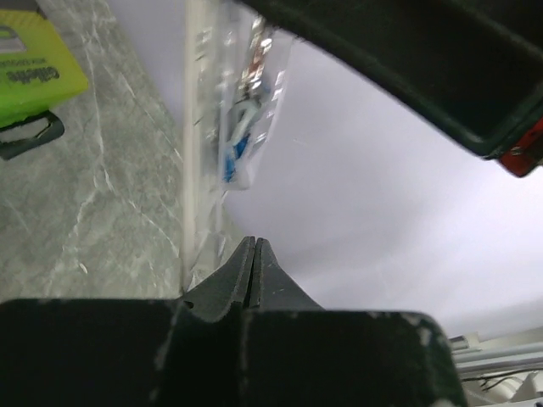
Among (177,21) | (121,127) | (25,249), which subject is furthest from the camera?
(177,21)

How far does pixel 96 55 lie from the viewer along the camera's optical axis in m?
0.363

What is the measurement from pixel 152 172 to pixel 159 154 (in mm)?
34

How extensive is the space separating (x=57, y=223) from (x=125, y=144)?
0.430 feet

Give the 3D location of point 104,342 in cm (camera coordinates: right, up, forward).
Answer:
(-1.6, -1.3, 3.1)

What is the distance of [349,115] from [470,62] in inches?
16.55

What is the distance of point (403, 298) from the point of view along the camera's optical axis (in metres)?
0.639

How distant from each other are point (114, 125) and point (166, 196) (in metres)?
0.096

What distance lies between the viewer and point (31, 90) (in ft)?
0.594

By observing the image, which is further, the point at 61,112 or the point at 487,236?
the point at 487,236

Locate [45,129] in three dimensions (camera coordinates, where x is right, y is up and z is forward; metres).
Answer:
(-0.141, 0.048, 0.206)

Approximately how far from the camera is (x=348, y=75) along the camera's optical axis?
1.502ft

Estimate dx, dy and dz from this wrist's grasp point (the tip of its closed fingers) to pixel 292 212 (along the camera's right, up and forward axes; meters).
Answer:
(0.044, 0.006, 0.423)

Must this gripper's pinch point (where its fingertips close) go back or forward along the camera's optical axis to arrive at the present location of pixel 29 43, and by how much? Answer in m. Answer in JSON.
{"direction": "forward", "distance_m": 0.040}

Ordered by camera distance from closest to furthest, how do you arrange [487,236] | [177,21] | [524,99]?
[524,99] < [177,21] < [487,236]

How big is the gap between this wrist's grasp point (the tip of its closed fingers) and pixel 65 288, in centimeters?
18.1

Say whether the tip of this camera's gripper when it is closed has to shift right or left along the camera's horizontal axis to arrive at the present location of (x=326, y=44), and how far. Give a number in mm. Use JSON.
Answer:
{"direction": "right", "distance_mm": 21}

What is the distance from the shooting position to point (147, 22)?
45.4 centimetres

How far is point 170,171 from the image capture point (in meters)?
0.420

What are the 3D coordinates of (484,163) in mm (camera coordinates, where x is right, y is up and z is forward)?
(321, 64, 493)

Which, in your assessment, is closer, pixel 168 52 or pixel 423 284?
pixel 168 52

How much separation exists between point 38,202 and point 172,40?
31.5cm

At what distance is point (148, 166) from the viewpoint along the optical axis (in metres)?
0.382

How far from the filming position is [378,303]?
65.1 cm

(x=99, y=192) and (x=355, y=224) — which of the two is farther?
(x=355, y=224)

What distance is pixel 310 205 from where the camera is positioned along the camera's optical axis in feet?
1.843
